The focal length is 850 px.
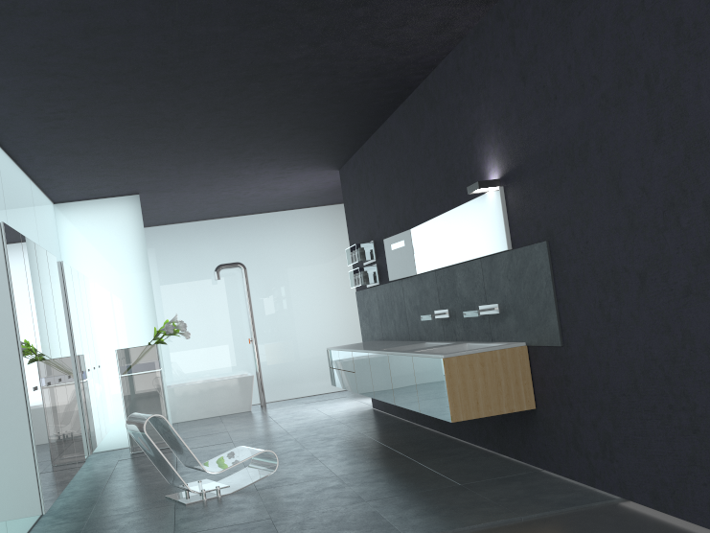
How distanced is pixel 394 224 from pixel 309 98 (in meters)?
2.39

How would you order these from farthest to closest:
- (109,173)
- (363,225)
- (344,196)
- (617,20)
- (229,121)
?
(344,196) > (363,225) > (109,173) > (229,121) > (617,20)

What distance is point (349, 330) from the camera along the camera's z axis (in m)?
17.2

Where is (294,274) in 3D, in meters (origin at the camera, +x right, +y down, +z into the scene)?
(-1.22, 0.17, 17.11)

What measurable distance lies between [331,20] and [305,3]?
473mm

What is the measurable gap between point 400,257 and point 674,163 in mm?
5646

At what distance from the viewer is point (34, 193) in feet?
35.5

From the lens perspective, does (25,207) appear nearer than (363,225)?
Yes

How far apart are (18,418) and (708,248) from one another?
4.82 m

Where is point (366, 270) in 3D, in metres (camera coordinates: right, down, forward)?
(0.16, 0.06, 11.82)

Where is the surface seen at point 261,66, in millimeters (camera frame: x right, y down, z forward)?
(-829, -1752, 7584)

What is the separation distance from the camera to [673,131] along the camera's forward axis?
190 inches

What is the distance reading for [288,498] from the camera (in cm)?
728

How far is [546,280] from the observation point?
21.5 feet

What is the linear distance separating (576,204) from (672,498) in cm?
205

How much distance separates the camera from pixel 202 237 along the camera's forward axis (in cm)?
1680

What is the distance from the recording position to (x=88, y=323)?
36.7ft

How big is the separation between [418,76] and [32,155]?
14.4ft

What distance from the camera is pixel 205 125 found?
30.7ft

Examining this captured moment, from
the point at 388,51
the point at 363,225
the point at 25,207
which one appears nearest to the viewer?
the point at 388,51

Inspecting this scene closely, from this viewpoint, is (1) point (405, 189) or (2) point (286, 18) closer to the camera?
(2) point (286, 18)

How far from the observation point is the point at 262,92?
27.6 feet

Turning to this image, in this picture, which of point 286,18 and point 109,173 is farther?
point 109,173
